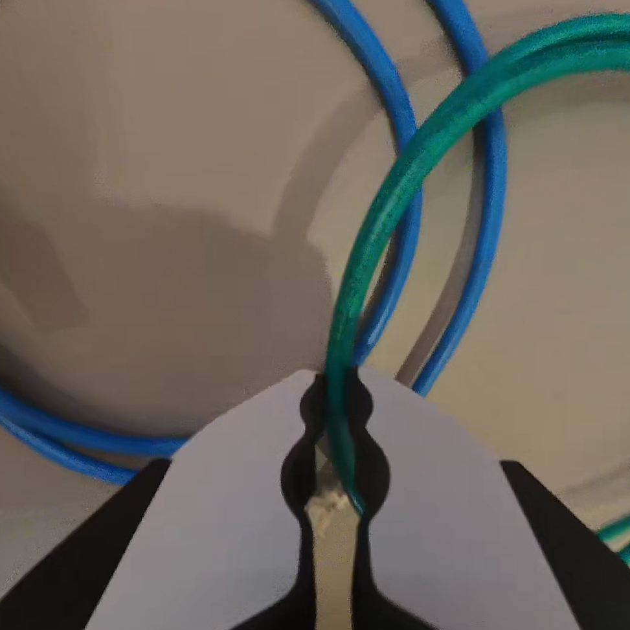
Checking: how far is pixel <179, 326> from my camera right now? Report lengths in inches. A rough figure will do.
6 inches

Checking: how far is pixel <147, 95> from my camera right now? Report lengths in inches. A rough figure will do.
6 inches

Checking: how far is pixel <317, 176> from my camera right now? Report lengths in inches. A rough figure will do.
6 inches

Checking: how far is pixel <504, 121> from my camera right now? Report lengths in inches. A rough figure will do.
6 inches

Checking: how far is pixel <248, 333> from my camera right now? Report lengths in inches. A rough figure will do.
6 inches

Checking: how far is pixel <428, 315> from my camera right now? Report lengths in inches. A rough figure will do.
7 inches

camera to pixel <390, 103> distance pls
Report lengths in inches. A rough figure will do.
6 inches

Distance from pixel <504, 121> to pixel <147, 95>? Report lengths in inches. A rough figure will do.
4 inches

